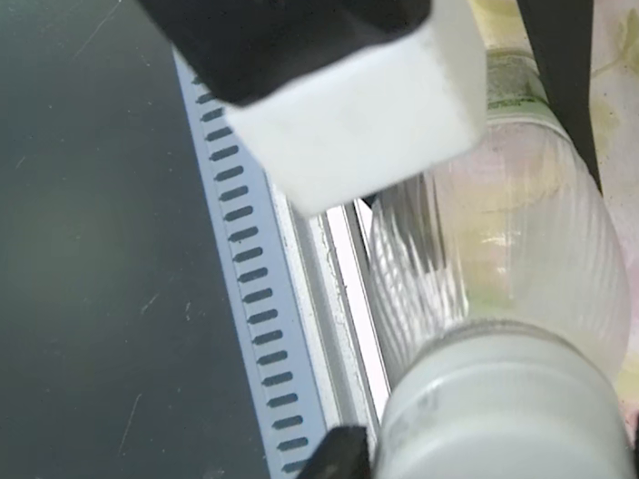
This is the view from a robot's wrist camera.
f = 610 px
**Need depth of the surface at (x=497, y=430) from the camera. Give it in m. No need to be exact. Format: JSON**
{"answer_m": 0.08}

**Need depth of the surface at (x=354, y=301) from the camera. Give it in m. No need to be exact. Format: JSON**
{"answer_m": 0.36}

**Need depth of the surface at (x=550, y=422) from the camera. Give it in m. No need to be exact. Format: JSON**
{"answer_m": 0.08}

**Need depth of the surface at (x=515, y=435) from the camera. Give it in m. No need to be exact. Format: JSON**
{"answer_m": 0.08}

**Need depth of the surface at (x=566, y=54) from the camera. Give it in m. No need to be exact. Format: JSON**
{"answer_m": 0.14}

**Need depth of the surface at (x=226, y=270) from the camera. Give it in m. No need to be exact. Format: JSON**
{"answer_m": 0.39}

